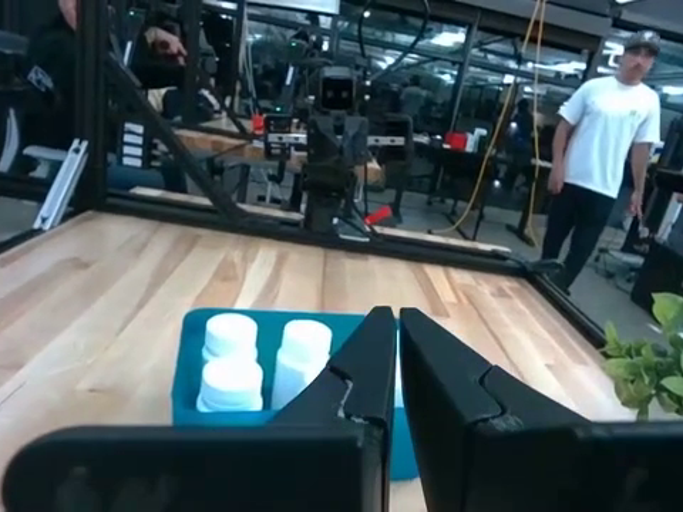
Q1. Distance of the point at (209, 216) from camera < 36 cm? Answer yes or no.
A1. no

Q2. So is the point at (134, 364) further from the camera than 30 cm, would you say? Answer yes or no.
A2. yes

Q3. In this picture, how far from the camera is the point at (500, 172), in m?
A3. 3.90 m

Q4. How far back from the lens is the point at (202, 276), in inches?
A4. 23 in

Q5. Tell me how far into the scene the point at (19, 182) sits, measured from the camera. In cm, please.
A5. 75 cm

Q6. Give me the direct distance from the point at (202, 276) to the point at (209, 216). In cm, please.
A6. 21 cm

